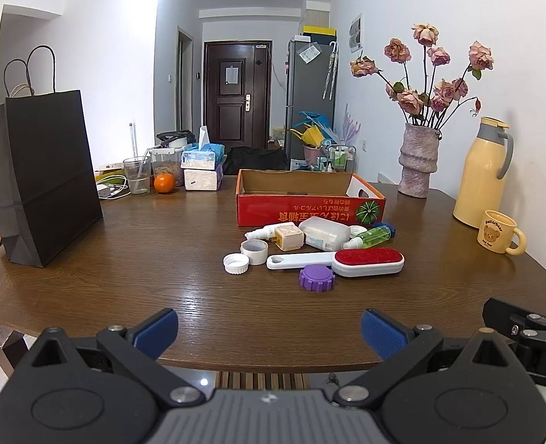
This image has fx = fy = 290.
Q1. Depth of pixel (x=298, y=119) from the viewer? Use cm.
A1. 326.4cm

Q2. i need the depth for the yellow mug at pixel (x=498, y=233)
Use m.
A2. 0.528m

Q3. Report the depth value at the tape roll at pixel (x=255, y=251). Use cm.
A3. 50.7cm

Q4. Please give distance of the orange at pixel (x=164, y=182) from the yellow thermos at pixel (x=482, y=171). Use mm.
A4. 897mm

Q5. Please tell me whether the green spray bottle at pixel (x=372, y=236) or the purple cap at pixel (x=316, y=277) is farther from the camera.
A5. the green spray bottle

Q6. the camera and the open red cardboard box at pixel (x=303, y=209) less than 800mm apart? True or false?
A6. true

